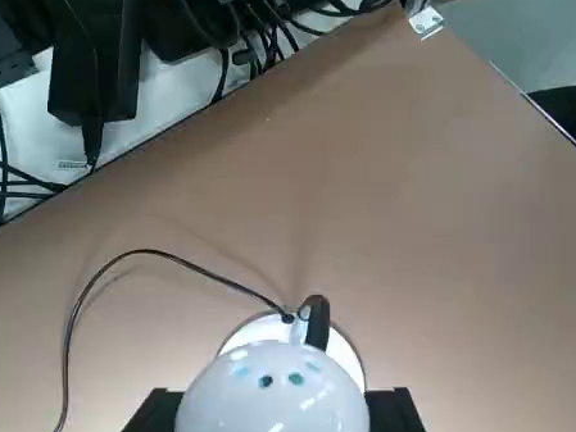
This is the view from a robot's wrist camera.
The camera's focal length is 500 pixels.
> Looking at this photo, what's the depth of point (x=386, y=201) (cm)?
Somewhere near 53.8 centimetres.
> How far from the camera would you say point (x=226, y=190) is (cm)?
It's about 52.5 centimetres away.
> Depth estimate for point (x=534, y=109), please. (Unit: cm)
Looks like 61.5 centimetres.
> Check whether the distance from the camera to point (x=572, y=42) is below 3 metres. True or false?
True
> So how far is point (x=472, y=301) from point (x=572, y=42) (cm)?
I get 157.0 centimetres.
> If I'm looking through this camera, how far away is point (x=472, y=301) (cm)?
Close to 49.7 centimetres.
